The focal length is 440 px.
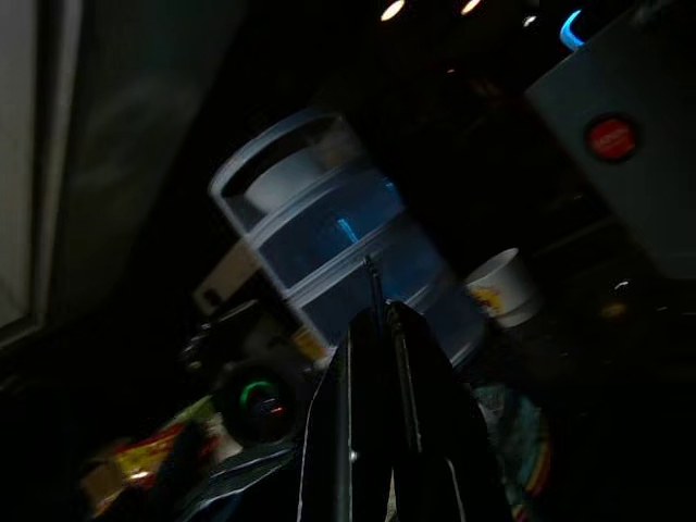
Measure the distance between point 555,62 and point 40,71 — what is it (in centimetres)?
60.1

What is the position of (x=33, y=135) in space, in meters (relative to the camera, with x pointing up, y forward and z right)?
(0.148, 0.600, -0.424)

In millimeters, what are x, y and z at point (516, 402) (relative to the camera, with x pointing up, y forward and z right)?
(-141, 387, 154)

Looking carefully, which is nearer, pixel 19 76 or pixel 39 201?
pixel 19 76

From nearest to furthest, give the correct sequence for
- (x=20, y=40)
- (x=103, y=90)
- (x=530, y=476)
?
(x=530, y=476)
(x=20, y=40)
(x=103, y=90)

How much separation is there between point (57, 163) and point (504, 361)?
690mm

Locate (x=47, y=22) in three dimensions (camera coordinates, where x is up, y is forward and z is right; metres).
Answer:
(0.230, 0.460, -0.308)

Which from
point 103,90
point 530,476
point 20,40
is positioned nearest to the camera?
point 530,476

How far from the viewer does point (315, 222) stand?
606 millimetres

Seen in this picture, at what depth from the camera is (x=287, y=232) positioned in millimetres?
601

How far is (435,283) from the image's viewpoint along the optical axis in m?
0.611

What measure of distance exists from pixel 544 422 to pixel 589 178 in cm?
23.2

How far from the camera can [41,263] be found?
3.032ft

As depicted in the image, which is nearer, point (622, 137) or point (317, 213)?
point (622, 137)

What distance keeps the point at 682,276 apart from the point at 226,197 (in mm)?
539

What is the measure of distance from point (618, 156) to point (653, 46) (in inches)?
3.47

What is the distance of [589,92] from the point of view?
1.257 ft

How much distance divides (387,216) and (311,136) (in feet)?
0.522

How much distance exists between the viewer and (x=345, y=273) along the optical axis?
57.8 cm

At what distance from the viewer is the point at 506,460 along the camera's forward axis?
0.342 metres

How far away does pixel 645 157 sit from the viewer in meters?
0.376

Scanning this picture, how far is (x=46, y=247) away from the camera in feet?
2.852

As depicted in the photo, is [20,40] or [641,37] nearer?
[641,37]
